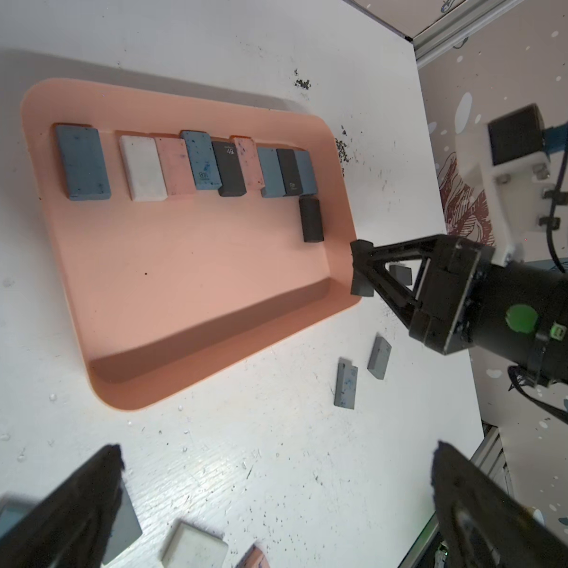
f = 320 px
Which of the blue eraser at x=199, y=146 or the blue-stained grey eraser at x=79, y=138 would a right-to-left scan of the image pass over first?
the blue eraser
In the camera's view, shifting the gripper which way, left or right, would narrow the sideways gap to the blue eraser at x=199, y=146?
left
From the camera's view, to catch the black eraser at x=310, y=208 before it topples sideways into the blue-stained grey eraser at x=79, y=138, put the support on its right or left side?
left
If something moved straight from the lens to each object at the same pace, which trip, to the blue-stained grey eraser at x=79, y=138 or the black eraser at x=310, y=208, would be slower?
the black eraser
